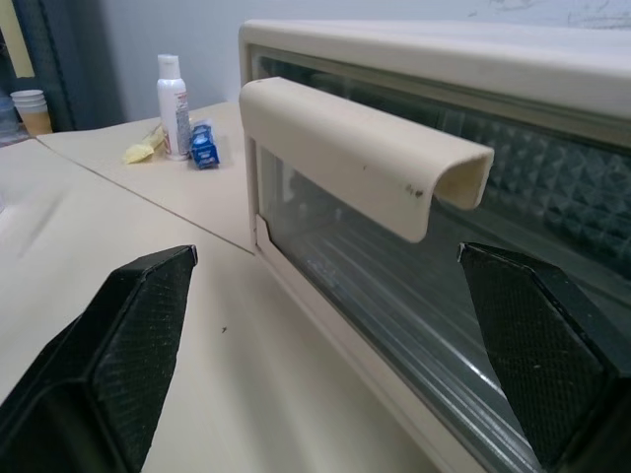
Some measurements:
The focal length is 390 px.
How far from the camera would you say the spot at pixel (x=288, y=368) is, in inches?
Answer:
10 in
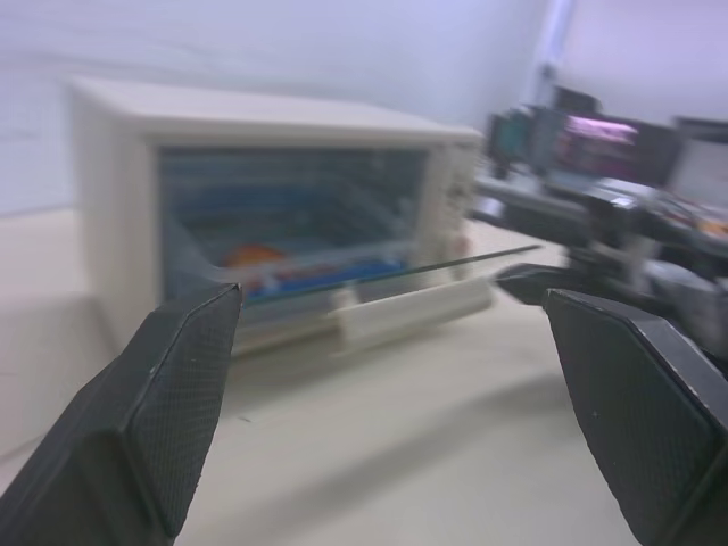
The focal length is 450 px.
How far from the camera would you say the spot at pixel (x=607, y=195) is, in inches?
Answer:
11 in
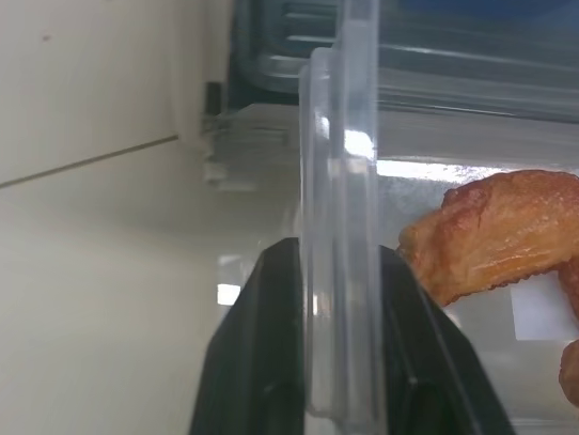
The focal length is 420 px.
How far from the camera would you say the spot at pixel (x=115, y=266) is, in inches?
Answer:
7 in
